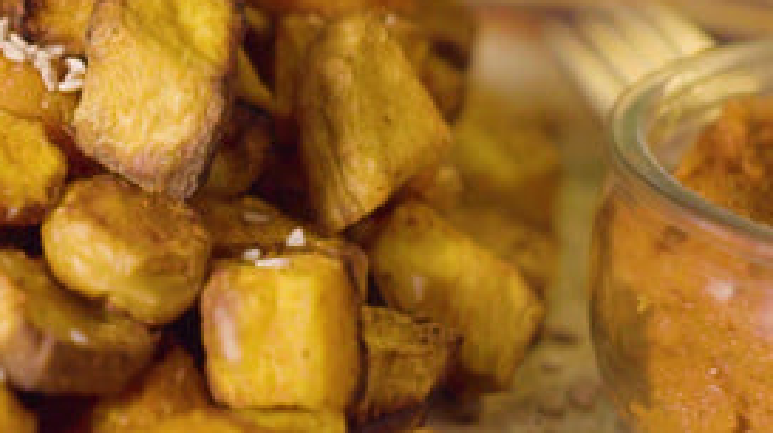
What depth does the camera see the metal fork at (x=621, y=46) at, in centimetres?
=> 43.1 cm
